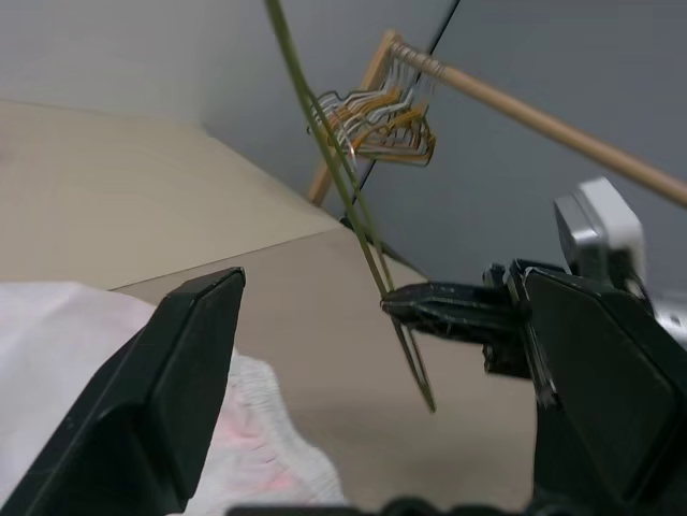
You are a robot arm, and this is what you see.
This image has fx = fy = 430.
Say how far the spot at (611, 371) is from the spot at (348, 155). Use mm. That's roughly 611 mm.
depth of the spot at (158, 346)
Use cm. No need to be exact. The camera is 7 cm from the spot at (158, 346).
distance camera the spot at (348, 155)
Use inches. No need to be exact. Approximately 26 in.
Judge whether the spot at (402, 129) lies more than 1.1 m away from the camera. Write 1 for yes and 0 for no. 0
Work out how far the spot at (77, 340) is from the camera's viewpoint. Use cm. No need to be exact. Maybe 28 cm.
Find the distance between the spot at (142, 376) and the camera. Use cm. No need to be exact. 6 cm.
